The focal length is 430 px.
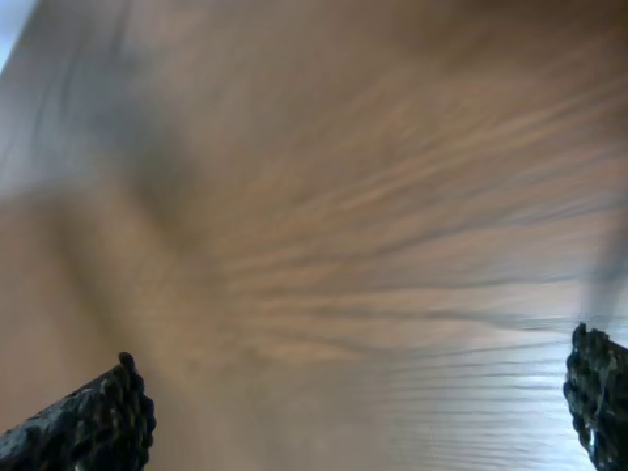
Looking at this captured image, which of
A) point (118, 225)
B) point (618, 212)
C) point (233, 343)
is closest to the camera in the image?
point (618, 212)

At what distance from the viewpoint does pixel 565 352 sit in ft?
0.53

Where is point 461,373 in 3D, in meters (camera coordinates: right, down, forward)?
(0.068, 0.064, 0.191)

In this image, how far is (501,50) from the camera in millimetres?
154

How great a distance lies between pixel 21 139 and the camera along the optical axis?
1.527 feet

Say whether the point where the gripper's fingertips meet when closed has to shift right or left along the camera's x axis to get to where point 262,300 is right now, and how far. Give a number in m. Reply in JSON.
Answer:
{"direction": "left", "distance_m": 0.038}

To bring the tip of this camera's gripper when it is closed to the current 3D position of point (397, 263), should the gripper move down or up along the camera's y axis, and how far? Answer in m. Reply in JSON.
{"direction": "up", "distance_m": 0.021}

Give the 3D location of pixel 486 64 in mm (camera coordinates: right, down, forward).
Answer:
(66, -66, 158)

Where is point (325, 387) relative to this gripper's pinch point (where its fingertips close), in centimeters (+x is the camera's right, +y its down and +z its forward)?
(0.1, 5.5, 15.5)

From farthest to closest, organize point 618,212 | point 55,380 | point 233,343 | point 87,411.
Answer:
point 55,380 → point 233,343 → point 618,212 → point 87,411

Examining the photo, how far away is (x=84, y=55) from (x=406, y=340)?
1.089 ft

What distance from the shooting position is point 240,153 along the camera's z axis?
0.26 m

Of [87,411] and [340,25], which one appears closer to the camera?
[87,411]

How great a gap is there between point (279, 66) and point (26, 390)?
65.6 cm

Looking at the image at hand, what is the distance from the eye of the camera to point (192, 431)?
35.9 cm

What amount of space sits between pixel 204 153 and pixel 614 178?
0.22 meters

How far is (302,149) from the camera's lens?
0.737 ft

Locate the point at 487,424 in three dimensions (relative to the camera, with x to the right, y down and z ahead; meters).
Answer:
(0.079, 0.086, 0.188)

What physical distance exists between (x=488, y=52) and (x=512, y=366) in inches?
5.06

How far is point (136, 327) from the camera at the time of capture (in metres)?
0.39

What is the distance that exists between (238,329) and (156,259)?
0.321ft

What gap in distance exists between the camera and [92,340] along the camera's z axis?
1.491ft

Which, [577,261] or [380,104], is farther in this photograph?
[380,104]

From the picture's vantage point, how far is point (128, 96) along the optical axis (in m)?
0.32

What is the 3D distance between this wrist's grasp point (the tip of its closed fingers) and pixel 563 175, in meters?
0.12

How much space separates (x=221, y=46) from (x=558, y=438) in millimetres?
260
